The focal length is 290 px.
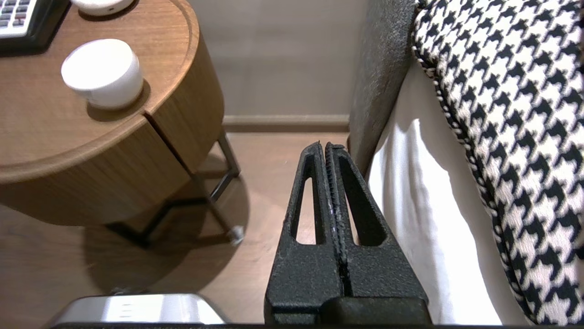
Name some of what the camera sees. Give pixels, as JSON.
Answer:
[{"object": "table", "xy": [150, 137]}, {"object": "white container", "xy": [102, 73]}]

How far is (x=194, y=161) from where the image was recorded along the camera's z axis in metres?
0.475
